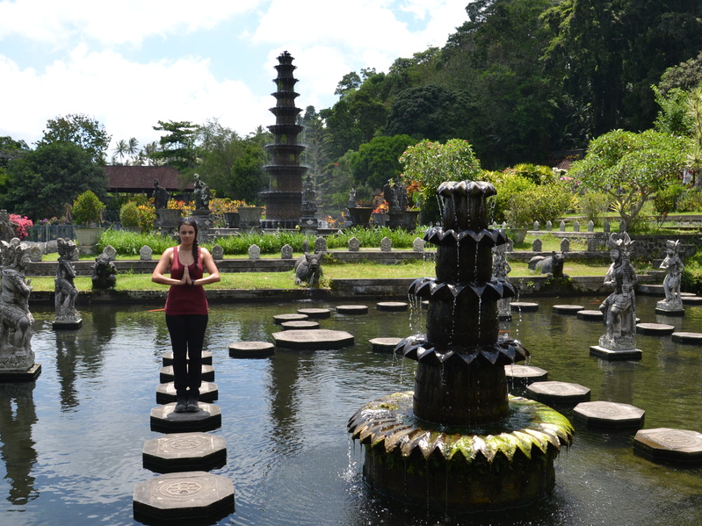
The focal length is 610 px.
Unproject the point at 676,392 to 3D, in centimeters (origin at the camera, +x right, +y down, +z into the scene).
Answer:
(458, 182, 852)

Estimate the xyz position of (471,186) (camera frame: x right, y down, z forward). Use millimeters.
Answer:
(1060, -673, 5365)

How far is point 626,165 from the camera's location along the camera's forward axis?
24401mm

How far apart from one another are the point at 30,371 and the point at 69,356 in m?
1.64

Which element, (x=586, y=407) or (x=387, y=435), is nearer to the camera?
(x=387, y=435)

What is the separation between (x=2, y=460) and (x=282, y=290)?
459 inches

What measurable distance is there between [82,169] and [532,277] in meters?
37.0

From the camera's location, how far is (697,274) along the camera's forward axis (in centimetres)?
2034

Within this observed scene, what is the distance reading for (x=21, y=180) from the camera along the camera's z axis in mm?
43349

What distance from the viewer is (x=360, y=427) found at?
5644 mm

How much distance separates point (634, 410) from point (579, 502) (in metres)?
2.53

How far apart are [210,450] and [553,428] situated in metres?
3.31

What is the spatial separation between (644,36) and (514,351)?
47.1 meters

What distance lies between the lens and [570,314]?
612 inches

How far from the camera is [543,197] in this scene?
101ft

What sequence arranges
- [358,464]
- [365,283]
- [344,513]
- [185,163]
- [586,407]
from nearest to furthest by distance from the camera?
[344,513]
[358,464]
[586,407]
[365,283]
[185,163]

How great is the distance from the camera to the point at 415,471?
5.15 meters

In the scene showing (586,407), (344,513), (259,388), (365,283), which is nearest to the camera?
(344,513)

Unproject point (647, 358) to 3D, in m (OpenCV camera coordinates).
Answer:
(5.14, 1.66, 10.54)

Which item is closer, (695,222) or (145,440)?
(145,440)

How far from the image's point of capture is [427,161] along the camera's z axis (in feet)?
121

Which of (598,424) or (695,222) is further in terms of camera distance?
(695,222)

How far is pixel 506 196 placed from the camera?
2980 cm
